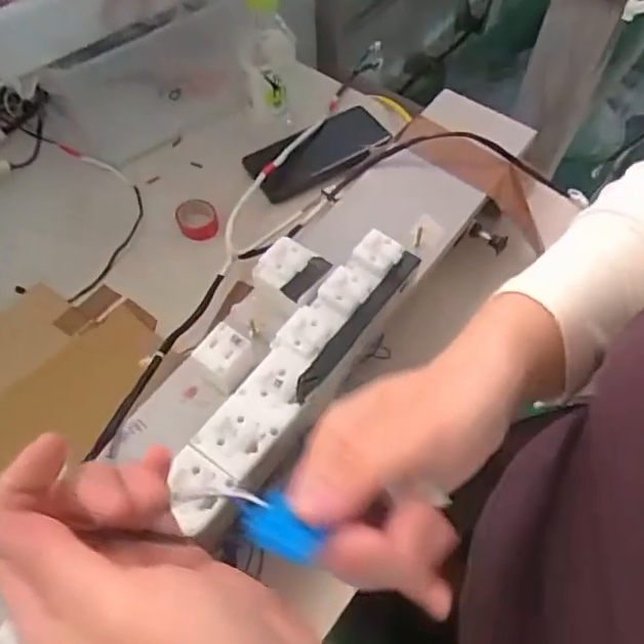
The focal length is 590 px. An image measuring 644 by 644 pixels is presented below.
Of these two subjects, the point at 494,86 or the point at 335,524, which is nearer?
the point at 335,524

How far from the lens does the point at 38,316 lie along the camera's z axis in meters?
0.571

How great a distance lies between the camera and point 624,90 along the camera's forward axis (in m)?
2.070

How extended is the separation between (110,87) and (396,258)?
0.378m

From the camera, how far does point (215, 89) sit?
69.4 cm

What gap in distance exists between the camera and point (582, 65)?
106.4 cm

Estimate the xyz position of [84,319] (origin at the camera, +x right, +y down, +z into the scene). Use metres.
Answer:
(-0.239, -0.003, 0.589)

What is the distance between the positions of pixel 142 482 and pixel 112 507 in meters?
0.016

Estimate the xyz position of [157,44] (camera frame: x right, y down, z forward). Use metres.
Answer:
(-0.173, -0.292, 0.617)

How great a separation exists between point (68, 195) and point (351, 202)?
1.080ft

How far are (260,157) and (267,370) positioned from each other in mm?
345

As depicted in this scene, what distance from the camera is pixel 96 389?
55.7 centimetres

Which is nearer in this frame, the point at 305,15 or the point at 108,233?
the point at 108,233

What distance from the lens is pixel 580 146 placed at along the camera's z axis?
2.169 m

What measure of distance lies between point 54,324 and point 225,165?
0.273m

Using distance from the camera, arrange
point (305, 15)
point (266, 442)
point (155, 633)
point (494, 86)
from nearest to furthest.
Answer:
point (155, 633), point (266, 442), point (305, 15), point (494, 86)

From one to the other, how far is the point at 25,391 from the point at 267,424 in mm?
268

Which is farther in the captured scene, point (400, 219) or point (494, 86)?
point (494, 86)

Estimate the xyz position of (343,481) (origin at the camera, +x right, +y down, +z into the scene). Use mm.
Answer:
(8, 61, 222)

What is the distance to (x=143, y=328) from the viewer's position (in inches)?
22.52

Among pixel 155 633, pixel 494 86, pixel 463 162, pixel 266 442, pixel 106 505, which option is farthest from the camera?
pixel 494 86

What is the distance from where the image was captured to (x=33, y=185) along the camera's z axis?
26.14 inches

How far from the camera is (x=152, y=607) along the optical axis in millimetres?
176
